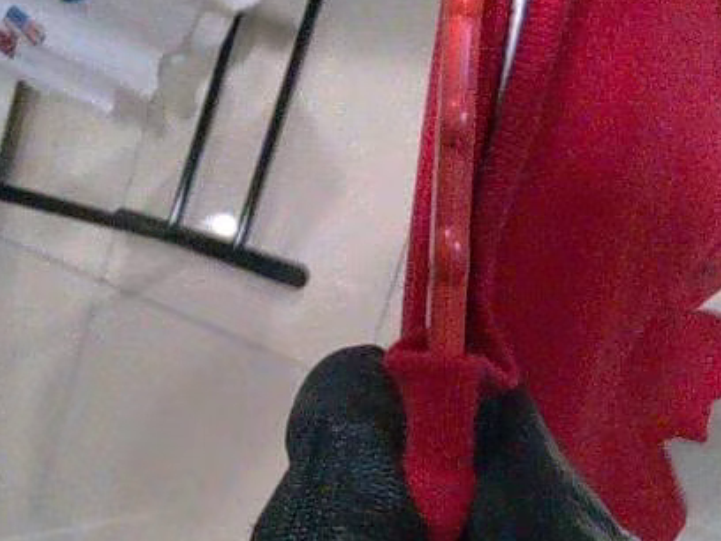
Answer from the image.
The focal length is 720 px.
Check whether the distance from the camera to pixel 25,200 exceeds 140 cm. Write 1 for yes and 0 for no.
0

